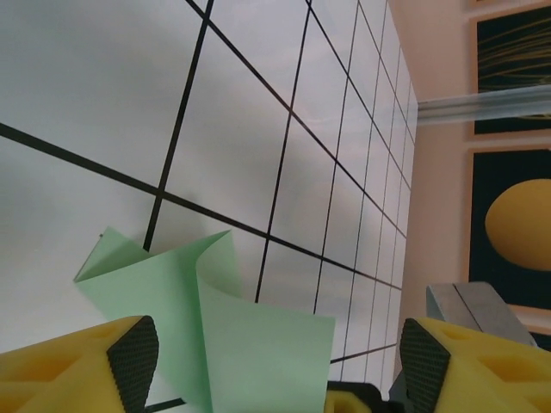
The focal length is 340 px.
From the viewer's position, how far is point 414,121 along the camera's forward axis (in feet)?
2.318

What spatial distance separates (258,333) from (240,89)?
0.148 m

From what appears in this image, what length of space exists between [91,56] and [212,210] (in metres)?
0.094

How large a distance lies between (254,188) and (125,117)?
3.96 inches

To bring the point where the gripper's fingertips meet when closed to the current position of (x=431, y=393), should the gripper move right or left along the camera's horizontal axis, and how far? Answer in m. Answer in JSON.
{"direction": "right", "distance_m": 0.035}

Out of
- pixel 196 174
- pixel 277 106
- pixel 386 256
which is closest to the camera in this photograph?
pixel 196 174

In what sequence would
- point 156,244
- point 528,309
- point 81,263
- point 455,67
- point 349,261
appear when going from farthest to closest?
1. point 455,67
2. point 528,309
3. point 349,261
4. point 156,244
5. point 81,263

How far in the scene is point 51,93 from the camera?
0.395 ft

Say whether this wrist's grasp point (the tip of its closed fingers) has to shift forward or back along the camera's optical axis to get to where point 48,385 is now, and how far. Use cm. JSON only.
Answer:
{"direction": "back", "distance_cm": 3.5}

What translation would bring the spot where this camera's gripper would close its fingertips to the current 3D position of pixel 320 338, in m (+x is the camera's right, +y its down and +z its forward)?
(0.016, 0.014, 0.032)

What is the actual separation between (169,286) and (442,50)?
0.651 metres

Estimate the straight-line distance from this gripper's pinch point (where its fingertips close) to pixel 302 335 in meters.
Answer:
0.037

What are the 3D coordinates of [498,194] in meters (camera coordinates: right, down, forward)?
(0.447, -0.029, 0.673)

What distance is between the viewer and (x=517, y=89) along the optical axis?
0.682m

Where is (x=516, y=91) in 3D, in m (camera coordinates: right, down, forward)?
(0.493, -0.237, 0.683)

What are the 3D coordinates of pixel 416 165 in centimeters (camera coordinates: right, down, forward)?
(31.8, -9.6, 75.8)

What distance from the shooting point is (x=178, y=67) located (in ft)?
0.557

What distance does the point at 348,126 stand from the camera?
37.5 cm

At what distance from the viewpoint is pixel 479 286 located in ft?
0.428

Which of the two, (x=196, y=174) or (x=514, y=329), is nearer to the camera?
(x=514, y=329)

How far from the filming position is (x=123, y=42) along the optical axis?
14.4 centimetres

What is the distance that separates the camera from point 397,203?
23.29 inches

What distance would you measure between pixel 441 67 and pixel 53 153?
2.333 ft

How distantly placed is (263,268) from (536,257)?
2.013 feet

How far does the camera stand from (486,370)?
6.4 centimetres

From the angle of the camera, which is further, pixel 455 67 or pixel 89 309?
pixel 455 67

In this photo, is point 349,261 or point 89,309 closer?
point 89,309
